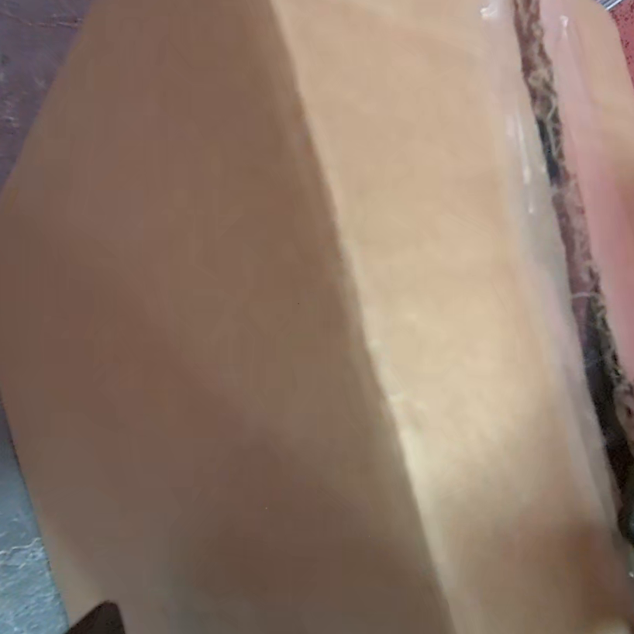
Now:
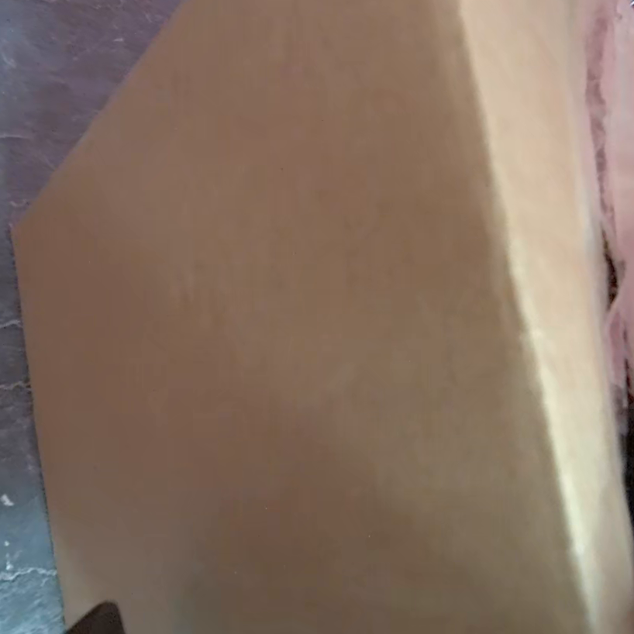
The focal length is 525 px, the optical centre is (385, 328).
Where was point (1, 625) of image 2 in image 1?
[49, 576]
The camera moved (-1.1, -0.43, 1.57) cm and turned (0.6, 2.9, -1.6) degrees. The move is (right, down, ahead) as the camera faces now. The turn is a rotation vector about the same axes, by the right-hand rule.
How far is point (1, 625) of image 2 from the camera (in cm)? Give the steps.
Same point in image 1: (49, 576)
Lens distortion: small, but non-square pixels can throw off triangulation
Depth by eye ≈ 14.3 cm
